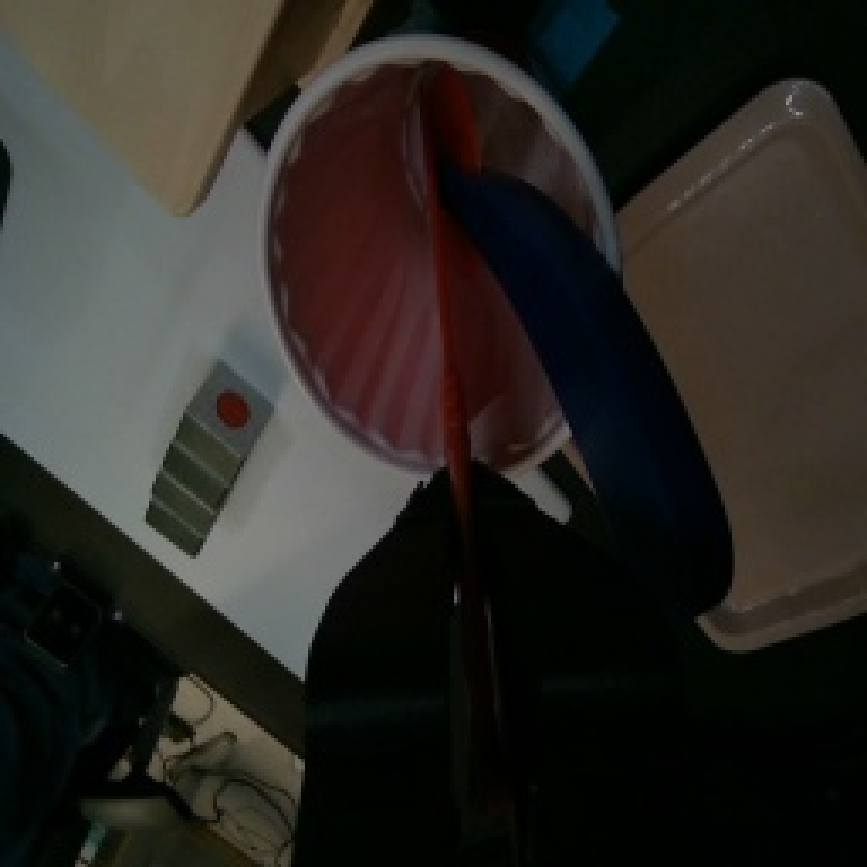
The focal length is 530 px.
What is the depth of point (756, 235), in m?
0.229
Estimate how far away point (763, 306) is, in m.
0.243
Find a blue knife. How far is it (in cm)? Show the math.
Position in the image: (594, 408)
Opposite edges: (558, 397), (655, 348)
Span in pixels = √((655 - 558)² + (397 - 348)²) = 109 px
Physical span ≈ 2.6 cm
Depth = focal length × physical span / span in pixels = 530 × 2.6 / 109 = 12.6 cm
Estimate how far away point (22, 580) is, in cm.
46.7
